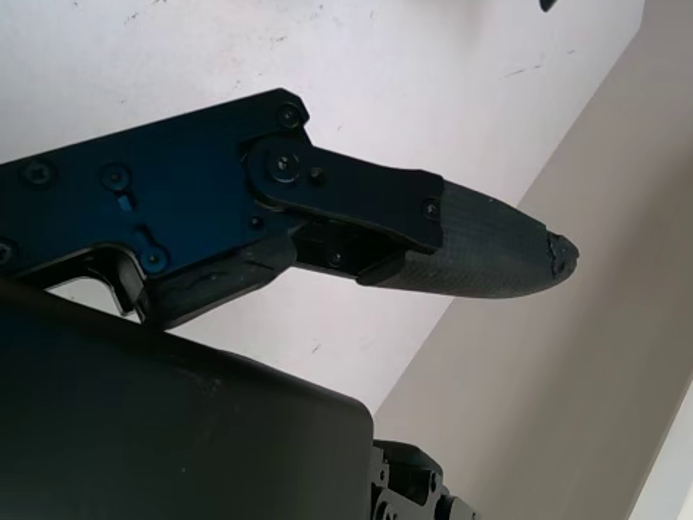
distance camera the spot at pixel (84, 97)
9.4 inches.

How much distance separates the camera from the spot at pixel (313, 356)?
19.9 inches.

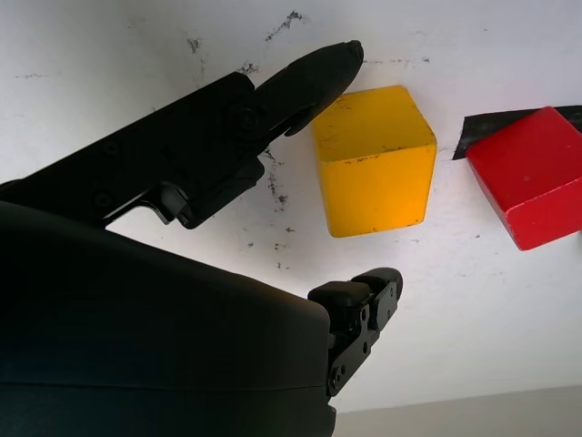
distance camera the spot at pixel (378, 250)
10.7 inches.

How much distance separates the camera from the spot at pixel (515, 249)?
11.4 inches.

